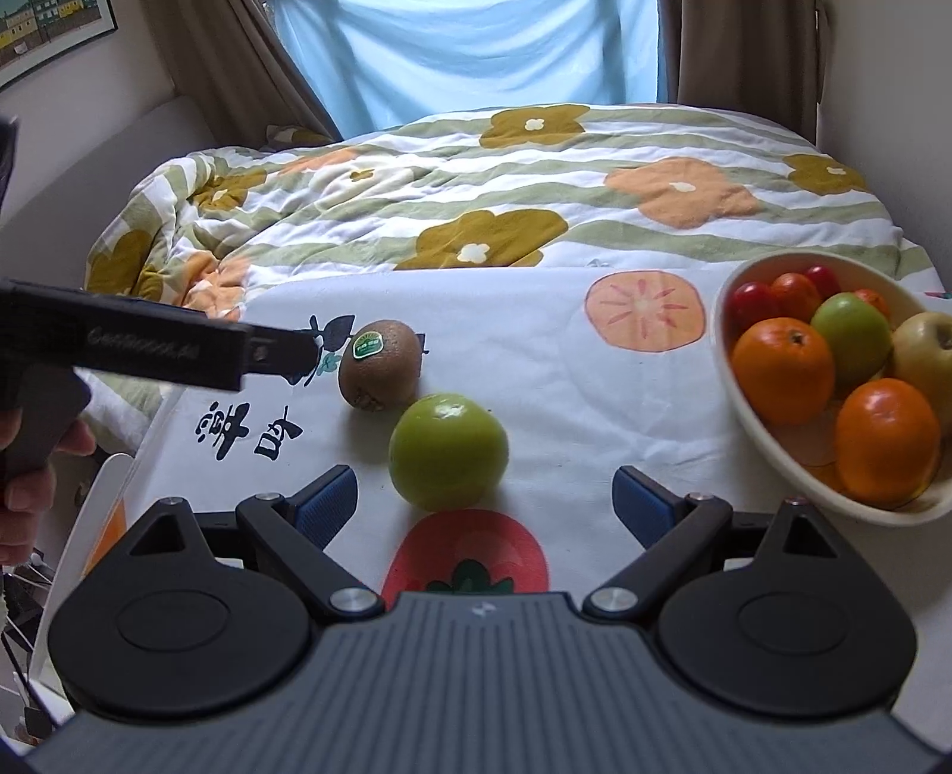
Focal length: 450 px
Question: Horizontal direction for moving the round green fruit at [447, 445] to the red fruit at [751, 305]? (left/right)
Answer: right

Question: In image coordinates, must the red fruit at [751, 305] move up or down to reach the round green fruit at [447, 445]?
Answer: down

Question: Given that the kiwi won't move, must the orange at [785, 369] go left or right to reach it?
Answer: left

